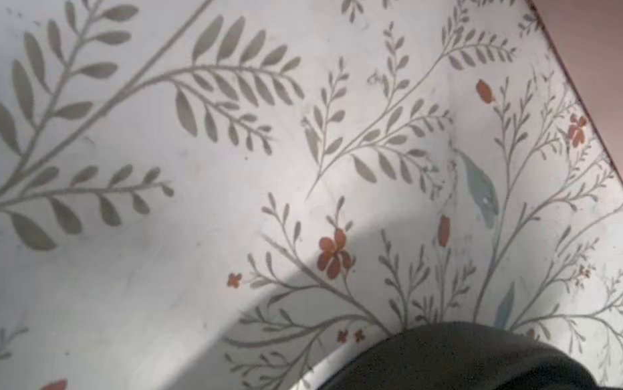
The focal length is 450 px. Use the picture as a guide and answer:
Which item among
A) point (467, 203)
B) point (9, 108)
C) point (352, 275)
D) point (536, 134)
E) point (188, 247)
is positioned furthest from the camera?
point (536, 134)

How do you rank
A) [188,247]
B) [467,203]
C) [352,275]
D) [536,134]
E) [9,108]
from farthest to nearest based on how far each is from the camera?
1. [536,134]
2. [467,203]
3. [352,275]
4. [188,247]
5. [9,108]

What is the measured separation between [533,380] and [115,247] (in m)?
0.117

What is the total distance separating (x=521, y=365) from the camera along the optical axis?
128 mm

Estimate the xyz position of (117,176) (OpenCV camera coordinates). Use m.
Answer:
(-0.043, -0.004, 0.095)

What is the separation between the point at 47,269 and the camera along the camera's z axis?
85 mm

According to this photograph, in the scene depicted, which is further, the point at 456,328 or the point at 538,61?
the point at 538,61

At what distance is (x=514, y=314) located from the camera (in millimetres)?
184

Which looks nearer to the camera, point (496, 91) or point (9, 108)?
point (9, 108)

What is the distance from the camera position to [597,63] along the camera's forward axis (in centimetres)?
19.5

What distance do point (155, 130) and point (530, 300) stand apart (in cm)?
16.1

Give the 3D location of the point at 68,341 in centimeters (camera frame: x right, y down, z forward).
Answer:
(-5.2, 2.9, 8.7)

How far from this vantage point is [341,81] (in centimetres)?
13.5

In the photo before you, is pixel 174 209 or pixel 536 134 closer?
pixel 174 209

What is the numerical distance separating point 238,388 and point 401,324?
0.196ft

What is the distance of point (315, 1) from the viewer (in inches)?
5.11

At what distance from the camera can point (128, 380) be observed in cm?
9.4

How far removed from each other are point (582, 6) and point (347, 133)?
105 mm

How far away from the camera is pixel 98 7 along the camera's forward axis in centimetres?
9.4

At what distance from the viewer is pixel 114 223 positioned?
0.094 meters

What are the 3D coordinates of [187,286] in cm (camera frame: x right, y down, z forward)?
(-3.0, 2.1, 10.4)

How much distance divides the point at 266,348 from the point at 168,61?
7.2 centimetres
